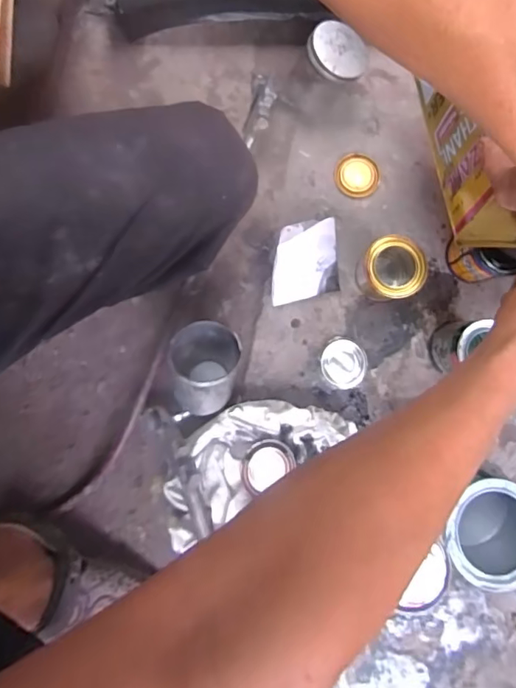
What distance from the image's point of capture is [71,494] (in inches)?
28.84

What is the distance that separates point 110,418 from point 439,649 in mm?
498

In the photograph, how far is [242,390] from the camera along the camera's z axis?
0.702 m

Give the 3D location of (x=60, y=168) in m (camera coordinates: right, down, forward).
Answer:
(-0.162, -0.156, 0.418)

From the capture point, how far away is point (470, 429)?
1.007ft

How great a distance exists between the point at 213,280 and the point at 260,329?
9.6 centimetres

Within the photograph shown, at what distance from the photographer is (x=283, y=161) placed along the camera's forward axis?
2.238 ft

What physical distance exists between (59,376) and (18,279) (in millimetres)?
311

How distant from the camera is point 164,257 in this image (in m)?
0.478

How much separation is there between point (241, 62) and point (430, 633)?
2.641 feet

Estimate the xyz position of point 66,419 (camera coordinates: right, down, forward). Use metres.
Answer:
(-0.241, 0.074, 0.746)

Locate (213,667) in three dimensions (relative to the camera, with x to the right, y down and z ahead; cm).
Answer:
(-1.3, 12.1, 24.9)

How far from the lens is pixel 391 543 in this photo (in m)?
0.275

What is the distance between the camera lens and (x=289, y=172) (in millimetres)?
678

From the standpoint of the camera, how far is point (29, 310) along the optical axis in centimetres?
48.0

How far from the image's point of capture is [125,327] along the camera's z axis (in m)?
0.733

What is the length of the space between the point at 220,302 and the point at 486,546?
442 millimetres

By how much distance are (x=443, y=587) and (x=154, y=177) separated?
586 millimetres
